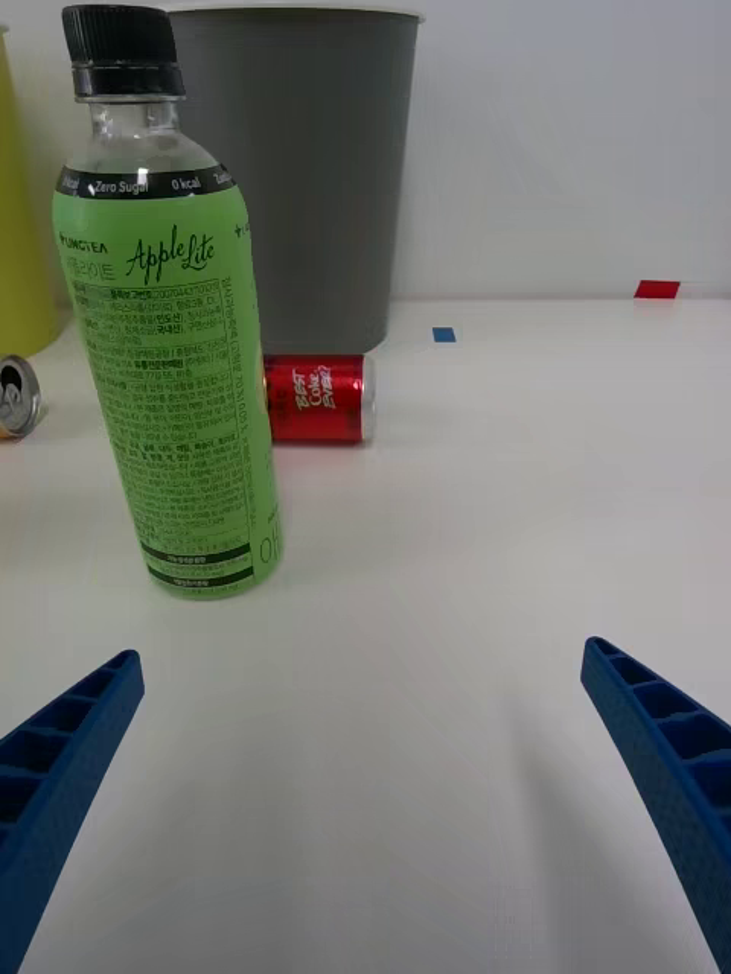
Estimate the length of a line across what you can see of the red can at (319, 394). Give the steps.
Actual span ≈ 5.1 cm
Edge pixels: (319, 356), (319, 442)
Span in pixels = 442 − 356 = 86 px
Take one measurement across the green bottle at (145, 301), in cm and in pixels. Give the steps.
Actual span ≈ 5.9 cm
Edge pixels: (78, 318), (251, 276)
Span in pixels = √((251 − 78)² + (318 − 276)²) = 178 px
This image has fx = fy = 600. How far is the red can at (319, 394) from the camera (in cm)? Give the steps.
Distance from the camera = focal length × actual span ÷ span in pixels = 600 × 5.1 ÷ 86 = 35.6 cm
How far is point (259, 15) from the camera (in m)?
0.335
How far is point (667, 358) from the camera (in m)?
0.493
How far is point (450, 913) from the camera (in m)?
0.163
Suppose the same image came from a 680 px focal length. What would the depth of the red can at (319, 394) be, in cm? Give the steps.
Distance from the camera = focal length × actual span ÷ span in pixels = 680 × 5.1 ÷ 86 = 40.3 cm
